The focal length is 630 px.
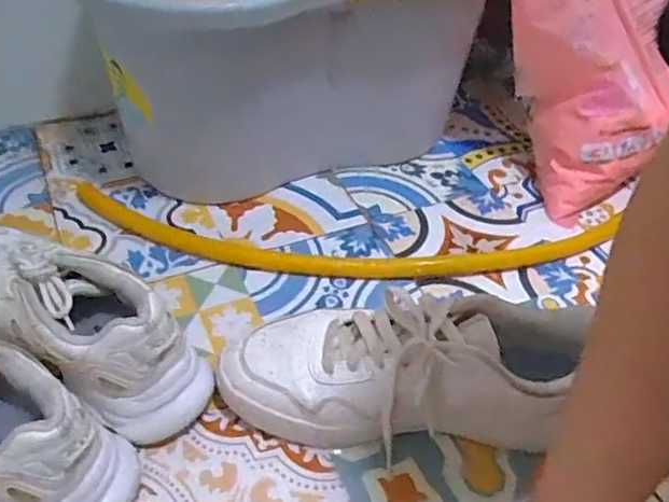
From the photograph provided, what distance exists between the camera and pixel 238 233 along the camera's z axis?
2.067 ft

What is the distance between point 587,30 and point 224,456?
1.577 feet

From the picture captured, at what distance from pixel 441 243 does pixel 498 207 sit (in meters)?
0.092

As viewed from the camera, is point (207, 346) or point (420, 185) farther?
point (420, 185)

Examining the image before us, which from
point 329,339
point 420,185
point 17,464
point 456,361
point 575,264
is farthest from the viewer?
point 420,185

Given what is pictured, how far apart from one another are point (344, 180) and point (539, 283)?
23.1 centimetres

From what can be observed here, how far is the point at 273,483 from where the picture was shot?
0.449 meters

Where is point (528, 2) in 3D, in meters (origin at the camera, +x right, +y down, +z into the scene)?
(0.176, -0.226, 0.581)

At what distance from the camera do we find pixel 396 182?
70.2 centimetres

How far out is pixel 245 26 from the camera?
1.617 feet

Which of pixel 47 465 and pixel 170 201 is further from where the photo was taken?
pixel 170 201

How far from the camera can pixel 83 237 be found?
60.6cm

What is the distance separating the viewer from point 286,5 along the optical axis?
0.500 metres

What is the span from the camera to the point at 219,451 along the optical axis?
463mm

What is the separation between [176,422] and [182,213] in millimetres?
248

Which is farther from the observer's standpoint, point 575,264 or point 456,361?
point 575,264

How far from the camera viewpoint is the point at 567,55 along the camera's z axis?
0.594m

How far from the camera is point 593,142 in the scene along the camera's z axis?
63.7 centimetres

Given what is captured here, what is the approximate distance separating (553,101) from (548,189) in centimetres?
9.2

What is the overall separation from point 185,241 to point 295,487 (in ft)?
0.838

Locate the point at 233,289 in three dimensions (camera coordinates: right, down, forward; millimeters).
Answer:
(-94, 35, 575)

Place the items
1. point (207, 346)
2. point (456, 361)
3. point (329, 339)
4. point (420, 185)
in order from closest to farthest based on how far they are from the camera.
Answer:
point (456, 361) → point (329, 339) → point (207, 346) → point (420, 185)

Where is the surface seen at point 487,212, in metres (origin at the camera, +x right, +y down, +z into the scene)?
(0.162, -0.041, 0.679)
